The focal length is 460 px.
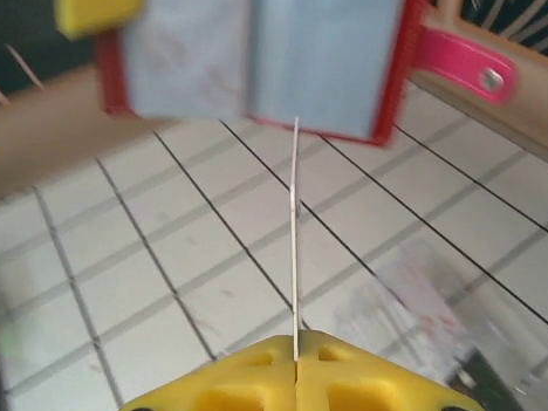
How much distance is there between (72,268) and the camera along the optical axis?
600mm

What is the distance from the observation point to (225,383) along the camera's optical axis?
7.2 centimetres

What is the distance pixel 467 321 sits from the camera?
48.3 cm

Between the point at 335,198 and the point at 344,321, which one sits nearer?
the point at 344,321

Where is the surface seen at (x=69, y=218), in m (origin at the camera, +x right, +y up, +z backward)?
(-0.289, -0.018, -0.660)

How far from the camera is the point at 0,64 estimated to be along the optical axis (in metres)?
0.651

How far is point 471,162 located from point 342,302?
11.10 inches

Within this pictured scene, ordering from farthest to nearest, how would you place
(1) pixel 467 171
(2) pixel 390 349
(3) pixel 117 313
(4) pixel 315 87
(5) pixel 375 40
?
(1) pixel 467 171 > (3) pixel 117 313 > (2) pixel 390 349 > (4) pixel 315 87 > (5) pixel 375 40

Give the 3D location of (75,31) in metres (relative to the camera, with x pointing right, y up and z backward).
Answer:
(-0.085, 0.075, -0.196)

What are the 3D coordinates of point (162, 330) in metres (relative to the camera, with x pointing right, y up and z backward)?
(-0.125, -0.140, -0.524)

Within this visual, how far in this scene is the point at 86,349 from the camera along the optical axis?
0.521 meters

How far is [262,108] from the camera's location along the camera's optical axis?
24.2 cm

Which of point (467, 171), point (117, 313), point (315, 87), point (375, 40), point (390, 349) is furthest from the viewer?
point (467, 171)

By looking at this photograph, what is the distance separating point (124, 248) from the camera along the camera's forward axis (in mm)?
610

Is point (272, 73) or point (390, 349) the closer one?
point (272, 73)

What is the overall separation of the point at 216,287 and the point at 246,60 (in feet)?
1.212

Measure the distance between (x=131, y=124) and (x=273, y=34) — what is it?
24.53 inches

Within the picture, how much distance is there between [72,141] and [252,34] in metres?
0.646

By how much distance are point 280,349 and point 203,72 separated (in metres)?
0.178

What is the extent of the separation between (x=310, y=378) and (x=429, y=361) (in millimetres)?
438

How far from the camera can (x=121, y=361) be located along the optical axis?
19.92 inches

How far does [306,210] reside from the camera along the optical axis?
24.17 inches

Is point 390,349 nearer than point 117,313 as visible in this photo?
Yes
